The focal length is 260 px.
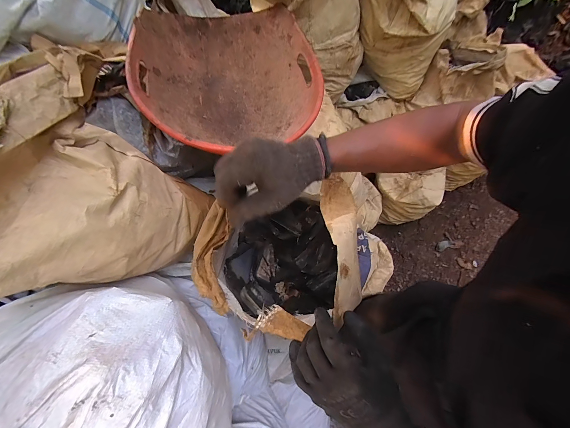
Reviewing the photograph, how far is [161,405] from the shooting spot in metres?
0.384

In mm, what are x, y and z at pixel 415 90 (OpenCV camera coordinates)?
(483, -456, 948)

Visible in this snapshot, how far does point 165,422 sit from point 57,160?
1.357ft

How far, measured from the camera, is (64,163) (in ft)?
1.218

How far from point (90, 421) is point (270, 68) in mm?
747

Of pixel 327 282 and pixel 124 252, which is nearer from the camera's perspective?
pixel 124 252

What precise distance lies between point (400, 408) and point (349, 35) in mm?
850

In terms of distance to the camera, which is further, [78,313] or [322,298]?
[322,298]

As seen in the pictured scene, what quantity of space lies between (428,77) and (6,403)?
129.3cm

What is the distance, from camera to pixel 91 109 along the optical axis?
58.0 cm

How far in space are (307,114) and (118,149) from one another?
38.5 cm

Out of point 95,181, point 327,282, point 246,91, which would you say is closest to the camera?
point 95,181

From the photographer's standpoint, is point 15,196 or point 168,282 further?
point 168,282

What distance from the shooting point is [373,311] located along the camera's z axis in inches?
26.27

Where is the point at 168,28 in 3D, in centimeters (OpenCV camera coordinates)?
(-27.1, -43.0, 59.5)

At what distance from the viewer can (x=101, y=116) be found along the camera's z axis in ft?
1.919

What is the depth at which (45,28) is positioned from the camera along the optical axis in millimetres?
509

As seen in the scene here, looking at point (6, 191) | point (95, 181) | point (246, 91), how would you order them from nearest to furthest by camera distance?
point (6, 191), point (95, 181), point (246, 91)

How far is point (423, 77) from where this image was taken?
0.915 metres

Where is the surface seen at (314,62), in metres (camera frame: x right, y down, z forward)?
(0.065, -0.335, 0.568)

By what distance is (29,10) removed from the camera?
1.629ft

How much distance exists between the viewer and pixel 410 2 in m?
0.654

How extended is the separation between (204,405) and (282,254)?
30.7 cm
